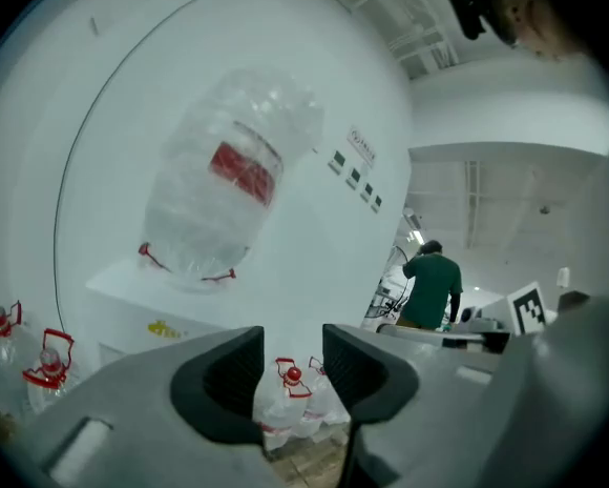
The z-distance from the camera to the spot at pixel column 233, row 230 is 27.3 centimetres.
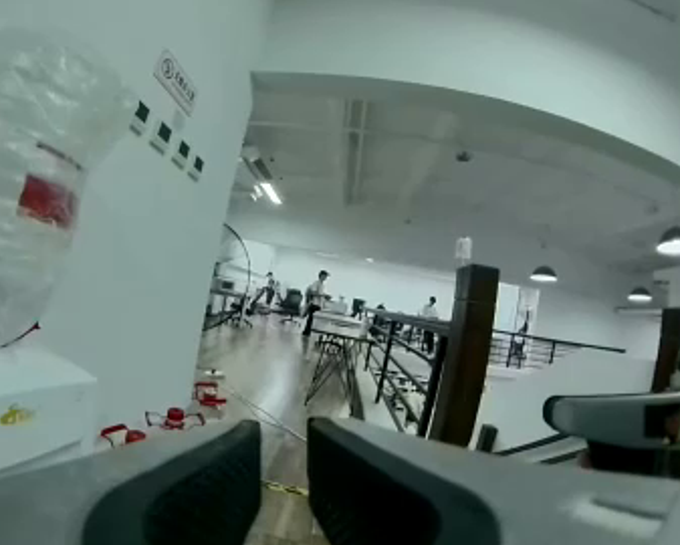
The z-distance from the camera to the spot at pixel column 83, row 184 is 36.5 centimetres.
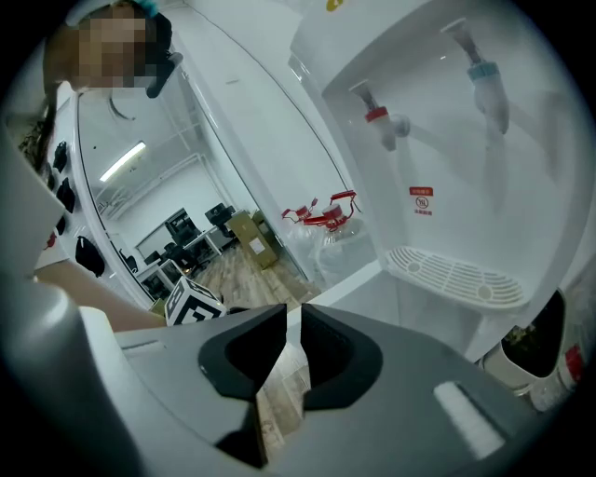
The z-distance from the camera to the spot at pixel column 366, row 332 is 6.1 centimetres.
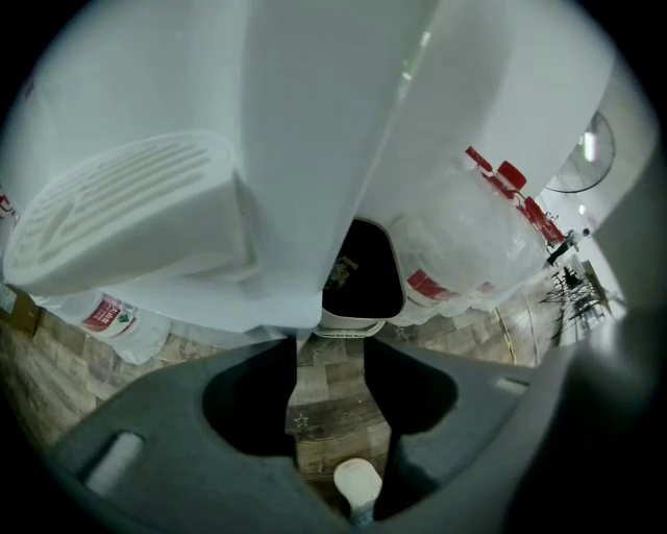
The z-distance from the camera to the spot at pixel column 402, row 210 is 39.1 centimetres.
